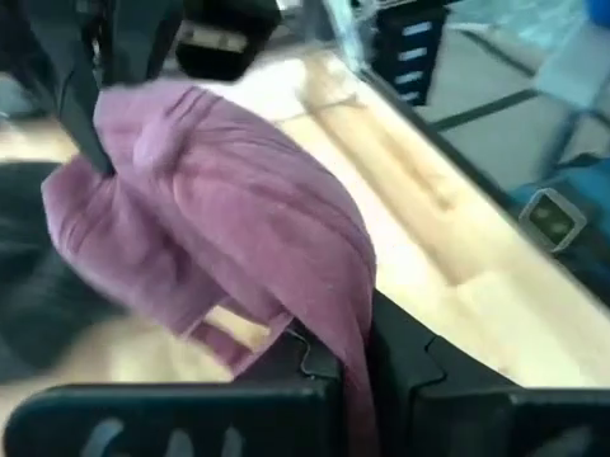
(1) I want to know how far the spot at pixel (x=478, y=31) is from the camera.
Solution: Approx. 88 in.
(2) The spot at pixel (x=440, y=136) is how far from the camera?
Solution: Approx. 18 in.
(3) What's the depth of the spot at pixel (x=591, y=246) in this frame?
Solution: Approx. 13 in.
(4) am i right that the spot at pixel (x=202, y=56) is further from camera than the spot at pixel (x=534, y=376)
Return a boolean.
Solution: False
